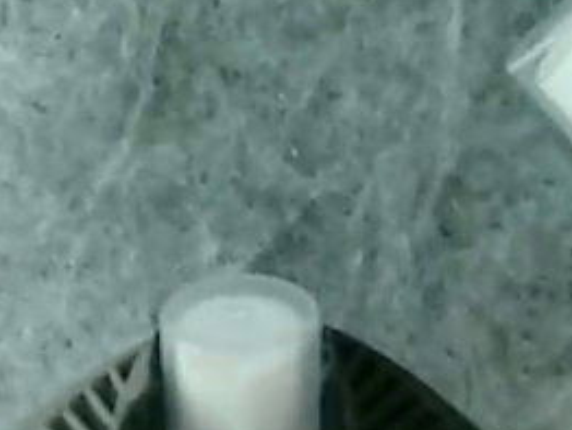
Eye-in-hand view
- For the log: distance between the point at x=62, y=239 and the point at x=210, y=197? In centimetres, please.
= 2.3
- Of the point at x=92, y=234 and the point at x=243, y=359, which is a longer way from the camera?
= point at x=92, y=234
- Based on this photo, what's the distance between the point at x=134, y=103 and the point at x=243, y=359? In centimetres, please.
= 4.8
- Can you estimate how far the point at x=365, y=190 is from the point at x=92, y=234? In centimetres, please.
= 4.0
